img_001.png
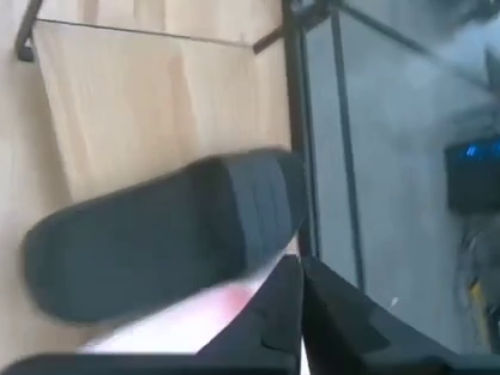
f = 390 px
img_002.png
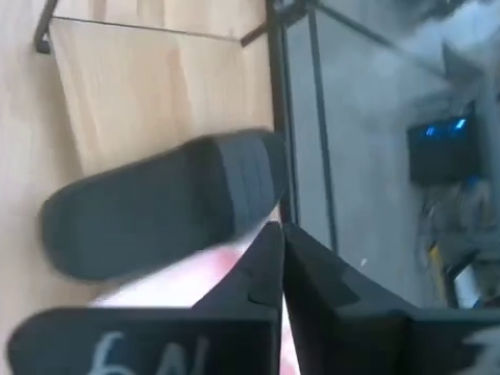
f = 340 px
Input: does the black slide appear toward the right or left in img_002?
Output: left
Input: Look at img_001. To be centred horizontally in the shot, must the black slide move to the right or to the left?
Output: right
